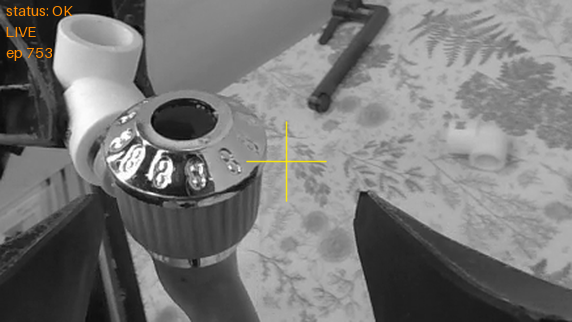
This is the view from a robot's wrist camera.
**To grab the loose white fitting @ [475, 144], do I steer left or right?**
right

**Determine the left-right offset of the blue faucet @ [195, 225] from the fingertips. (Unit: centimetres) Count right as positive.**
-0.9

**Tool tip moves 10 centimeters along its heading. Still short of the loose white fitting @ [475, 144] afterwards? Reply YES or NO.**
YES

